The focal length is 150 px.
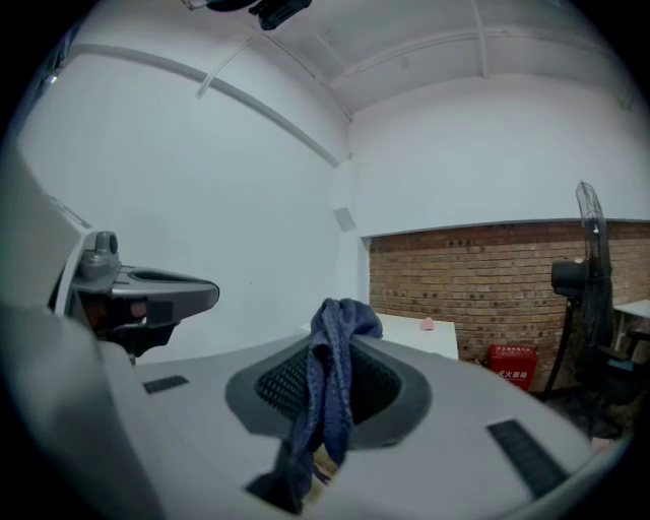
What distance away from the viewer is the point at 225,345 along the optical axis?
24.08 inches

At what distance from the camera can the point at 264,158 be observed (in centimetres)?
81.9

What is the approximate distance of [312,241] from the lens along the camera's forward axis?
112.3cm

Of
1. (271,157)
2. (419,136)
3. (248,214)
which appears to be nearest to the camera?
(248,214)

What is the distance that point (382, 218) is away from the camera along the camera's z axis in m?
1.259

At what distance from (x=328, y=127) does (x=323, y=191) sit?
722mm

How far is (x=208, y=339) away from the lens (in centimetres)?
55.5

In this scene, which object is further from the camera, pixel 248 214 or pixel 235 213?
pixel 248 214

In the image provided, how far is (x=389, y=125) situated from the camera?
1236 mm

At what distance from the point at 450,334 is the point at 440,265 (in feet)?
1.969

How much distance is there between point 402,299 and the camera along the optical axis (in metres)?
1.241

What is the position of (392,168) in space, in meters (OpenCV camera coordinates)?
(0.549, -0.826, 1.212)

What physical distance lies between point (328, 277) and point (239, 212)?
80.5 cm

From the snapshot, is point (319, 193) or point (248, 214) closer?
point (248, 214)

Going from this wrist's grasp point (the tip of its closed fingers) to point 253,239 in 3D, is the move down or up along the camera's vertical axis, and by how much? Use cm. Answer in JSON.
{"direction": "up", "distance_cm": 16.4}

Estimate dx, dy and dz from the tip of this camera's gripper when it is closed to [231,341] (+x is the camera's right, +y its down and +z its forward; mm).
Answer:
(-496, 359, 528)

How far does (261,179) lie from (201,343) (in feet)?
3.046

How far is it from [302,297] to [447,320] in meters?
1.130

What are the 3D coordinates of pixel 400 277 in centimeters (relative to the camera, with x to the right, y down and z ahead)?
(60.5, 15.9, 127.2)

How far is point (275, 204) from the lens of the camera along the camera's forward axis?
34.92 inches

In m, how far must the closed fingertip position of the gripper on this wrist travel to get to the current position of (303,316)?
0.987

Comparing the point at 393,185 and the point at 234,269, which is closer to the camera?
the point at 234,269

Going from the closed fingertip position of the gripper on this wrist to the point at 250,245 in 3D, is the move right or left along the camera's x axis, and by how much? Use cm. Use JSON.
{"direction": "left", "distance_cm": 42.5}

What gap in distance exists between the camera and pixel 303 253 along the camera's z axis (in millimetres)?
1050

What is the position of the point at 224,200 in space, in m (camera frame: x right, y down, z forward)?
(-0.534, -0.296, 0.652)

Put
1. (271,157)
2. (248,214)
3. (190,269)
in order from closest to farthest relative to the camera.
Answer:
(190,269) < (248,214) < (271,157)

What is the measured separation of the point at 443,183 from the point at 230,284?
155.1 cm
